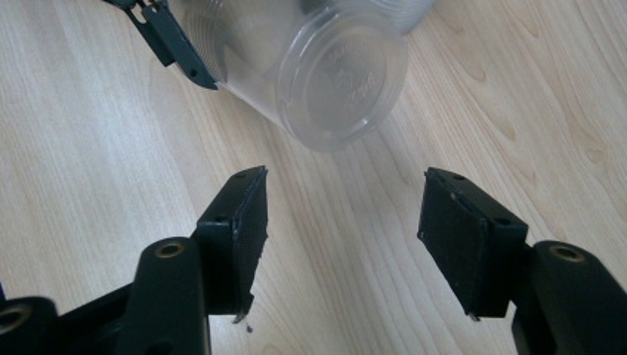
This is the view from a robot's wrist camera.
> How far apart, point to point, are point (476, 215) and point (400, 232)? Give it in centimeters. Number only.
15.2
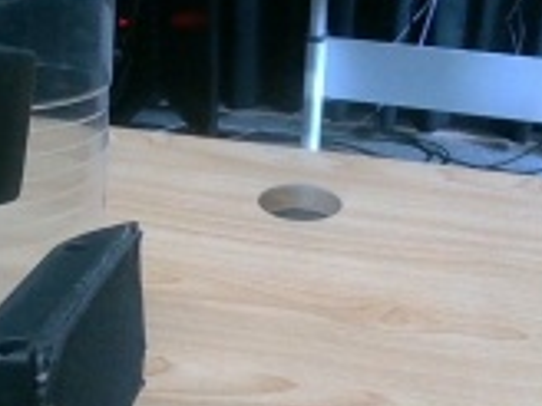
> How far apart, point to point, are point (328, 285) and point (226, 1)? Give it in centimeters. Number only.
196.3
